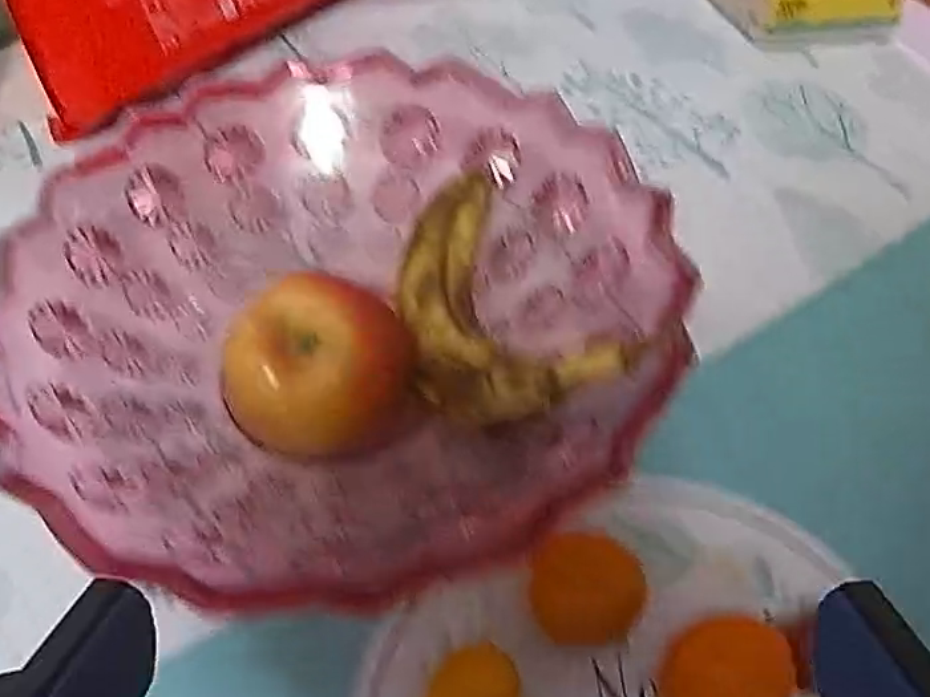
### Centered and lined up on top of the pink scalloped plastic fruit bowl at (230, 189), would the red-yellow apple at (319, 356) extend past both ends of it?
No

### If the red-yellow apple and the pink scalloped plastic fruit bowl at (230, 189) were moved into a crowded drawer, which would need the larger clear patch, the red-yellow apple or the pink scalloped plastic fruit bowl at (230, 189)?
The pink scalloped plastic fruit bowl

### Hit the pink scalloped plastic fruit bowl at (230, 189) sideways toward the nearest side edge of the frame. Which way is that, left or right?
Left

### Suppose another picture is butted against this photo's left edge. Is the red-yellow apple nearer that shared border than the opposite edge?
Yes

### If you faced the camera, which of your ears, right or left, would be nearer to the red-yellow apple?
Right

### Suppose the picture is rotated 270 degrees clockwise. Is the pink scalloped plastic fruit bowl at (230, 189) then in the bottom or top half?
Bottom

